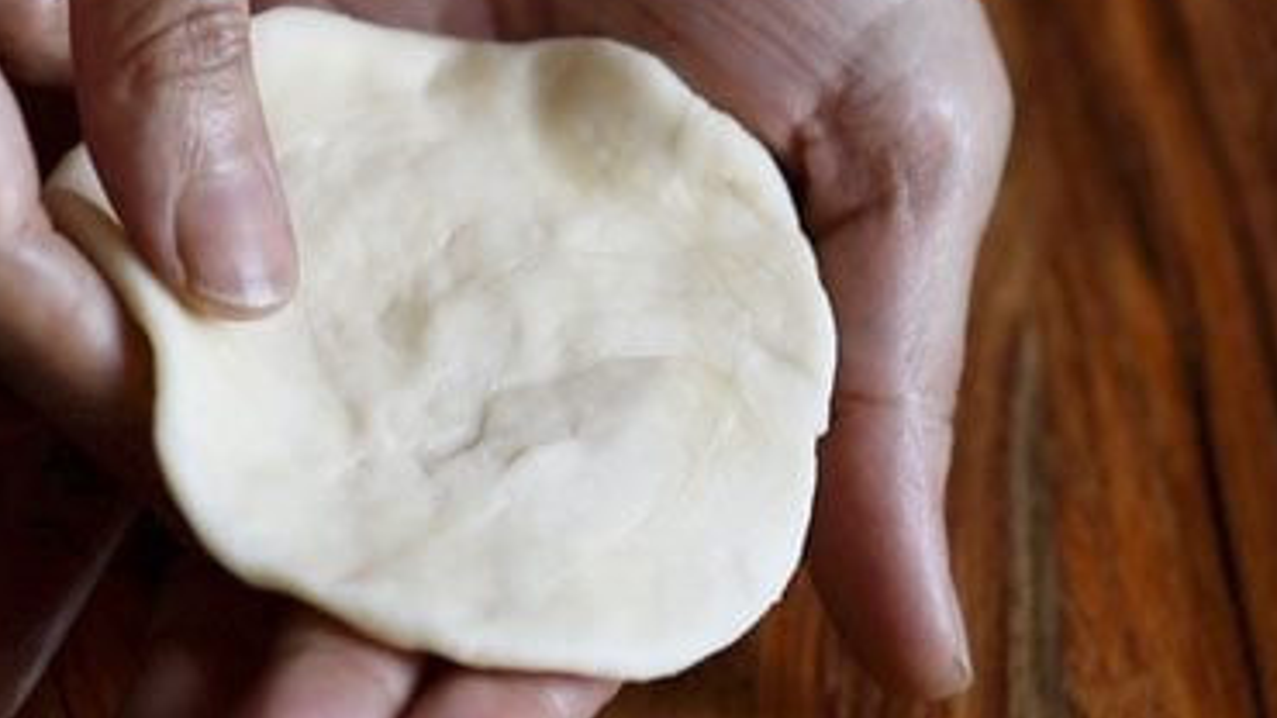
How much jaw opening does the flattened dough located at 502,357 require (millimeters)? 88 mm
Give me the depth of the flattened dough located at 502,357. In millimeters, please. 466 mm
